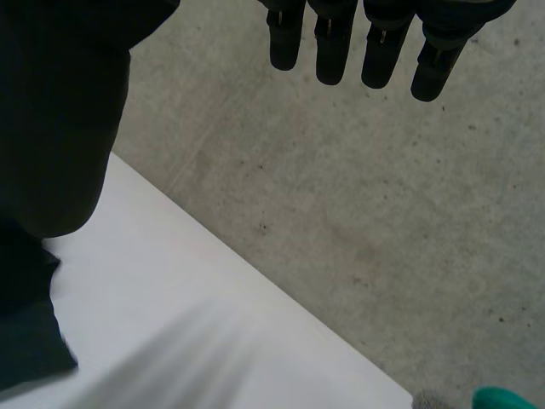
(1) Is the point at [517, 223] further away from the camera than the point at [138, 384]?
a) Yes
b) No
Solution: a
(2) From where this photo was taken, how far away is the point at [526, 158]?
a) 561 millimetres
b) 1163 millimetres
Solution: a
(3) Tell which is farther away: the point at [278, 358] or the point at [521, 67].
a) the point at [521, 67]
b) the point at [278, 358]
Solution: a
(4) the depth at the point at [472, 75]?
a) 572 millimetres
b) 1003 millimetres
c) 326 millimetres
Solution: a
